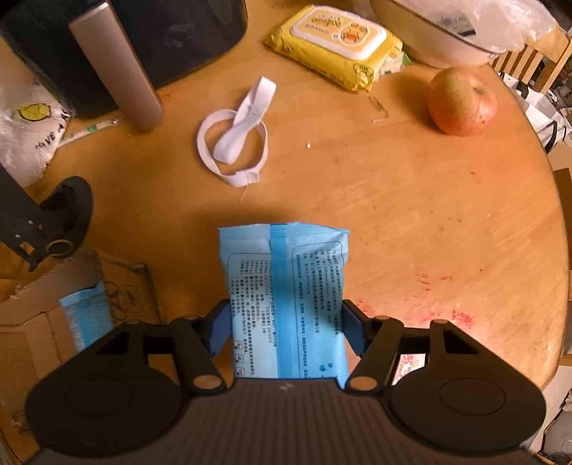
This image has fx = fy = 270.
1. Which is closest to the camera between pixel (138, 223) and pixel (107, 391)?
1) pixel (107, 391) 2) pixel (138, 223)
1) pixel (107, 391)
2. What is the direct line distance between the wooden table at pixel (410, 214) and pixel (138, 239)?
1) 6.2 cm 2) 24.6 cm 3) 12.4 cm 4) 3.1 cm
2) 24.6 cm
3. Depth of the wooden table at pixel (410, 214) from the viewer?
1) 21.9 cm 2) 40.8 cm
1) 21.9 cm
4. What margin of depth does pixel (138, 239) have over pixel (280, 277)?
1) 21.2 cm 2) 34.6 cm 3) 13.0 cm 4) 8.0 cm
4) 8.0 cm
